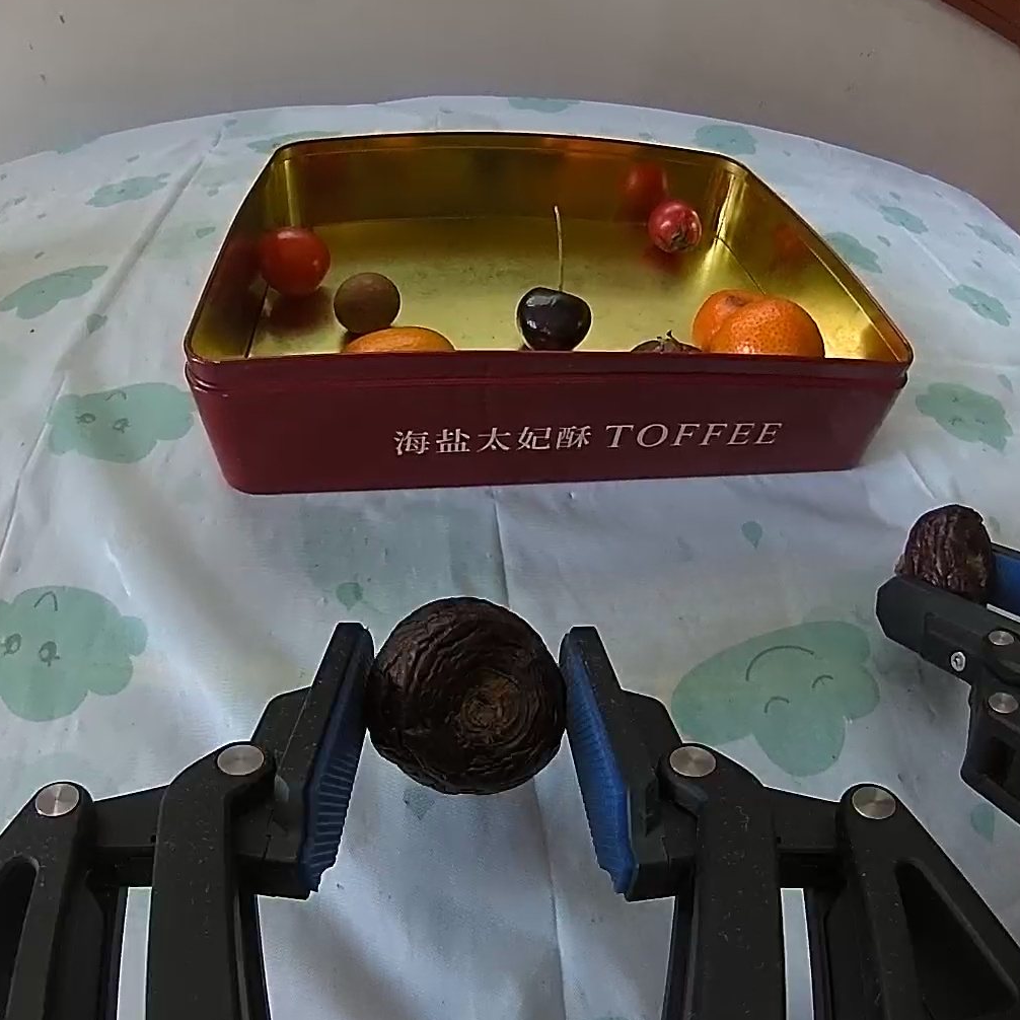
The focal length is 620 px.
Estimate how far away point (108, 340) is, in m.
0.24
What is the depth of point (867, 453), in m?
0.21
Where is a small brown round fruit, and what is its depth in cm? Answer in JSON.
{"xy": [368, 302], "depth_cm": 22.5}
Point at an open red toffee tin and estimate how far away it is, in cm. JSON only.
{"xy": [562, 432], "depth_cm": 17.7}
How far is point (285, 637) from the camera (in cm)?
15.7
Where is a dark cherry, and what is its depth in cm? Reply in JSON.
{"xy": [552, 318], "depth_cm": 22.0}
